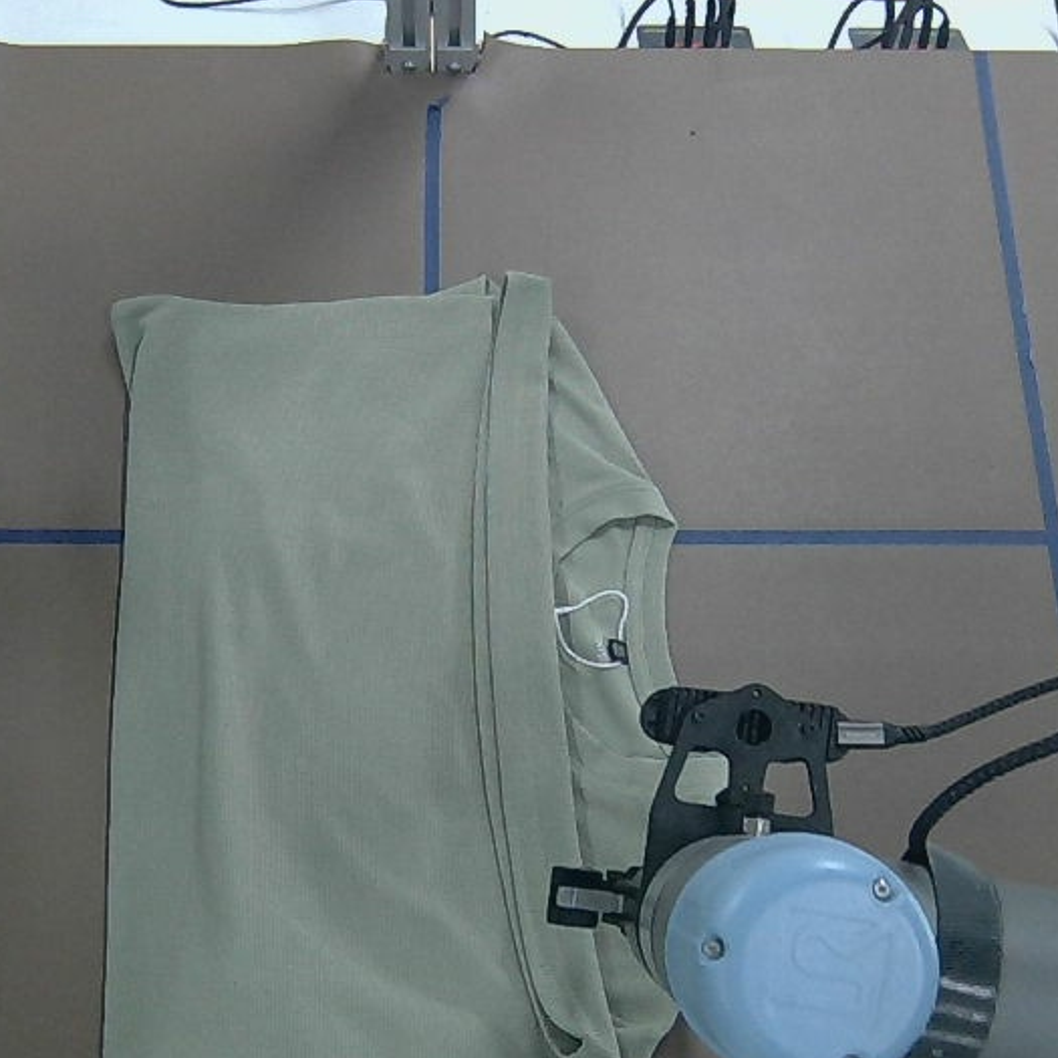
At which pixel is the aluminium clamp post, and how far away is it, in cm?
(430, 25), 99.0 cm
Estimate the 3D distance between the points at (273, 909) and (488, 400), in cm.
36.7
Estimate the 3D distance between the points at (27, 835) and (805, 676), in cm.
47.6
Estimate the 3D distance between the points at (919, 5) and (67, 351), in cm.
73.8
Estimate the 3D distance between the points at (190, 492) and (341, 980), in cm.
32.8
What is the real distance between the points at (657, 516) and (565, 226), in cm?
23.8
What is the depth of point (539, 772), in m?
0.830
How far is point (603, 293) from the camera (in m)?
0.971
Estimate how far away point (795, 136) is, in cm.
101.8
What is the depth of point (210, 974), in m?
0.770
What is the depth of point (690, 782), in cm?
82.5
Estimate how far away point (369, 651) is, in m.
0.860
